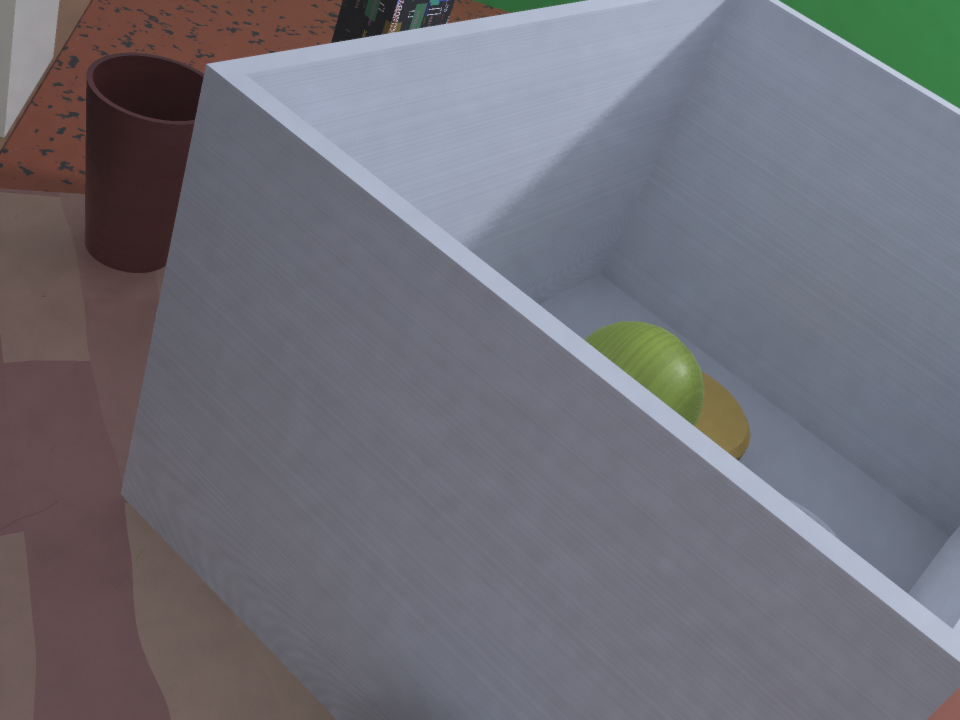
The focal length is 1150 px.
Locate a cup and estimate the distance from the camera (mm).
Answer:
[136,156], 586 mm

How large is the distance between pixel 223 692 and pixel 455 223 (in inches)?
9.99

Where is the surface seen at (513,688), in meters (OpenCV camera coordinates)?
(0.012, 0.114, 0.397)

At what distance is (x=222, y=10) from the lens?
92.3 centimetres

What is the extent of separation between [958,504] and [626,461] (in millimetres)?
437

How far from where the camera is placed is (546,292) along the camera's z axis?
743 mm

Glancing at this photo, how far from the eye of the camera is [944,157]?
24.85 inches

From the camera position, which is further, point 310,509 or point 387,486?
point 310,509

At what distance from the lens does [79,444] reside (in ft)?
1.76

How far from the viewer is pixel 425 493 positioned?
0.39 meters

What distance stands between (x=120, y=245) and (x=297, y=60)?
253 mm

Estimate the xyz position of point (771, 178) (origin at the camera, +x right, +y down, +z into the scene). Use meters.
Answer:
(0.177, -0.110, 0.698)

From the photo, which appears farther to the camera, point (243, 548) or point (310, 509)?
point (243, 548)

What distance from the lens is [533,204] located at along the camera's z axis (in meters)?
0.64

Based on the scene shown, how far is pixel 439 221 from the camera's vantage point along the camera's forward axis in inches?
22.45

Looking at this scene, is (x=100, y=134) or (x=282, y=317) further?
(x=100, y=134)

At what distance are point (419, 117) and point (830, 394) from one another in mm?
356

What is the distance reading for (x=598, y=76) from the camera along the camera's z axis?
23.75 inches
